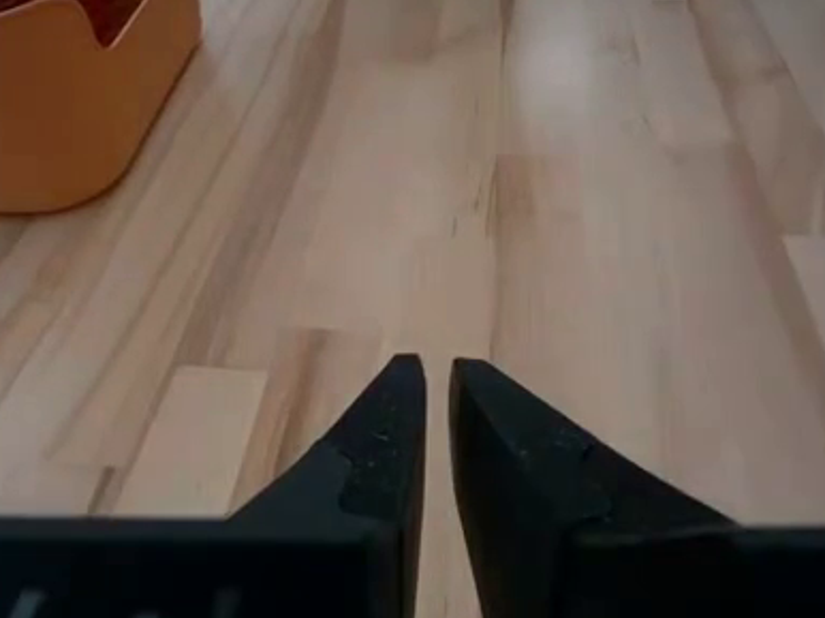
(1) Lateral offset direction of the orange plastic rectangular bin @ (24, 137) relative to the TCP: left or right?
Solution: left
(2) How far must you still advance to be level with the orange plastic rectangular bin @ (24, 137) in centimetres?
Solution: around 24.6 centimetres
